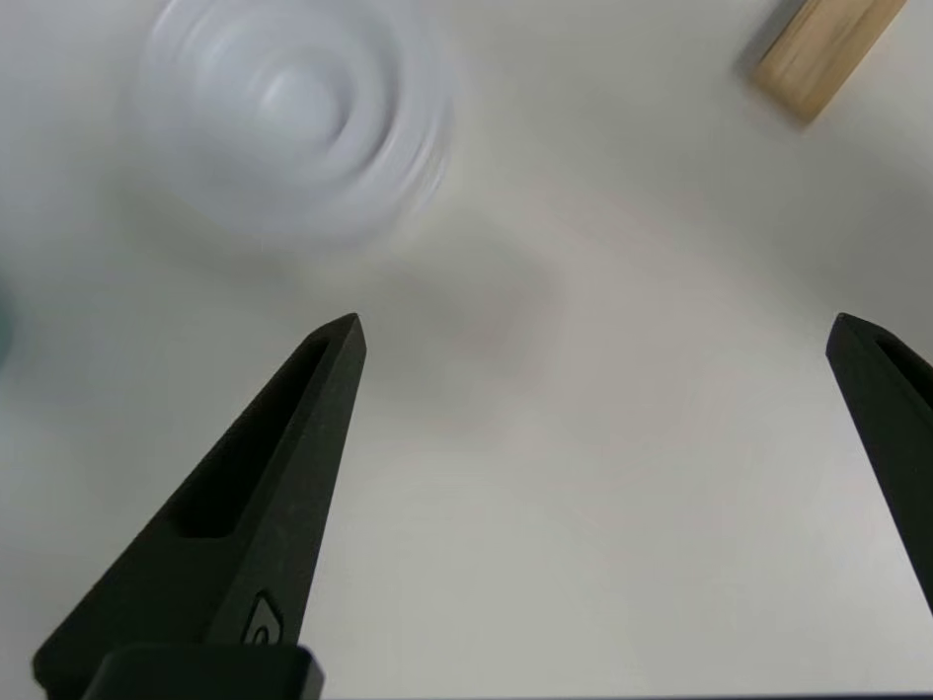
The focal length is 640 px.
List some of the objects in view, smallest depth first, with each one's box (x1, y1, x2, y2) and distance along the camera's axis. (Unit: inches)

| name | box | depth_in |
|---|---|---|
| clear plastic lid | [135, 0, 450, 248] | 9.1 |
| wooden block | [749, 0, 905, 123] | 9.3 |

